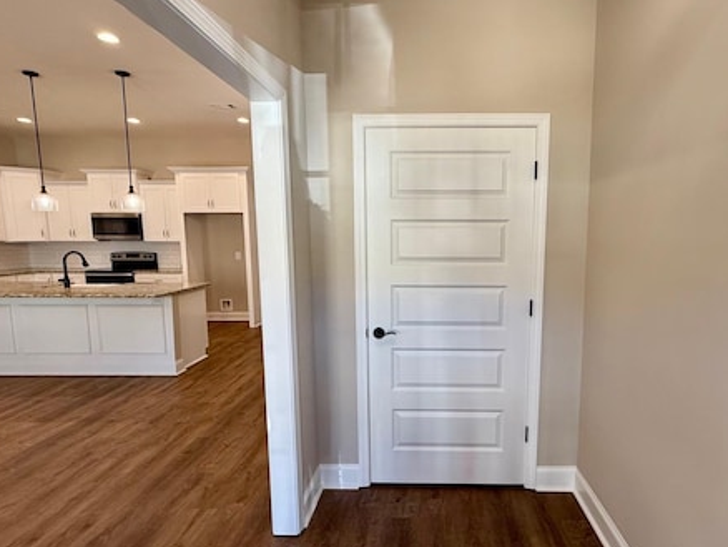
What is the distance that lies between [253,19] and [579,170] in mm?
1719

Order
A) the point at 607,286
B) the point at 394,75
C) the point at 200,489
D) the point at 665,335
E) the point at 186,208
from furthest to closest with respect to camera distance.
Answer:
the point at 186,208 → the point at 200,489 → the point at 394,75 → the point at 607,286 → the point at 665,335

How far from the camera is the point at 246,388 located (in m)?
4.67

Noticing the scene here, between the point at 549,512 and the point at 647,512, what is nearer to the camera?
the point at 647,512

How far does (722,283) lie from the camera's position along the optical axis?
3.93 ft

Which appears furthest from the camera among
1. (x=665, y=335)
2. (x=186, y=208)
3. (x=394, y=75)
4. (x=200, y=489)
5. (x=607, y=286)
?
(x=186, y=208)

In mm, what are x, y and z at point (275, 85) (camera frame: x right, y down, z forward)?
(-365, -814, 2023)

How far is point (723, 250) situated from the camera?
1191 millimetres

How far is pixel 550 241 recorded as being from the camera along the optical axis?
234cm

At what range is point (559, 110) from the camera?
2.27m

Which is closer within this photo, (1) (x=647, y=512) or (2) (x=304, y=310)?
(1) (x=647, y=512)

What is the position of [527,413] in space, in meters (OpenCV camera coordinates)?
(0.99, 0.84, 2.46)

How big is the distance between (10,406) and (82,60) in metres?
3.16

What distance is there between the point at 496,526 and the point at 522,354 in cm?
94

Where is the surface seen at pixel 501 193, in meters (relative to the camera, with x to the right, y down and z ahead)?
(0.78, -0.44, 2.37)

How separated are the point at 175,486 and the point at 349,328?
4.96ft

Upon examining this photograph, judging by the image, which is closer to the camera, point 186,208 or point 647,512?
point 647,512

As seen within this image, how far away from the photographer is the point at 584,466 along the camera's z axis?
7.57ft

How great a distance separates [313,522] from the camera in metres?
2.39

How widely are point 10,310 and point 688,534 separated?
20.6ft

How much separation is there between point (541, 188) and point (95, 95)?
5258 millimetres

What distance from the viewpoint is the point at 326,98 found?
2467 millimetres

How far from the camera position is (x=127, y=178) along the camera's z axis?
7.41 m
